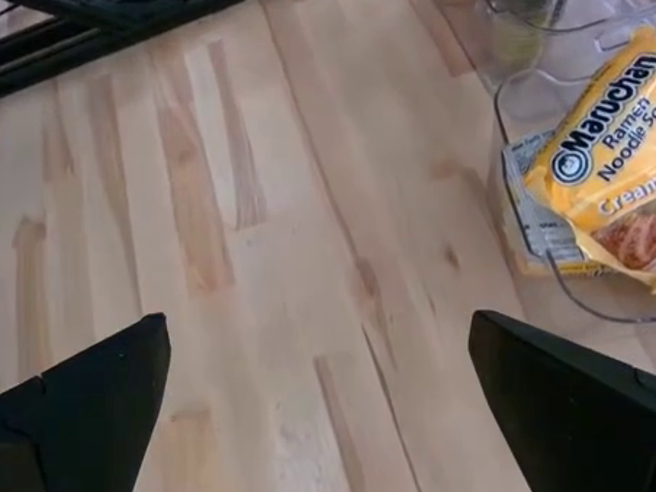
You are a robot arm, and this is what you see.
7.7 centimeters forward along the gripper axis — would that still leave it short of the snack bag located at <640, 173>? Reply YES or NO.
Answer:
YES
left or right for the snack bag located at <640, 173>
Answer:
That's right.
